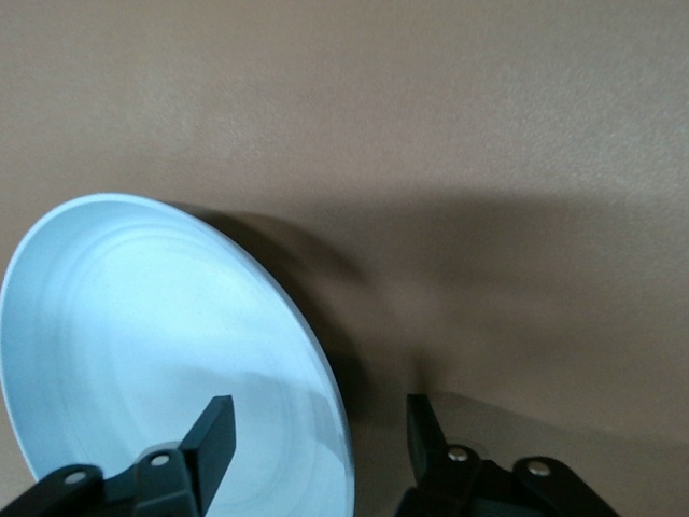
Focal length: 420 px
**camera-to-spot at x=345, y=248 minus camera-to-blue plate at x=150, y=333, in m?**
-0.043

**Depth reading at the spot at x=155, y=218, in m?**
0.181

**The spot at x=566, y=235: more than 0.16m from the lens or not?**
no

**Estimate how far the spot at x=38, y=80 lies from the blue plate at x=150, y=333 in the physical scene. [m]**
0.145

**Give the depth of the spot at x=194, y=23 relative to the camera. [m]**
0.173

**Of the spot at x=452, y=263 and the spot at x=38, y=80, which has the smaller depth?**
spot at x=452, y=263

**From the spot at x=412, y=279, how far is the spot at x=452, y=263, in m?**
0.016

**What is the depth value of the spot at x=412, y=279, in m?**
0.152

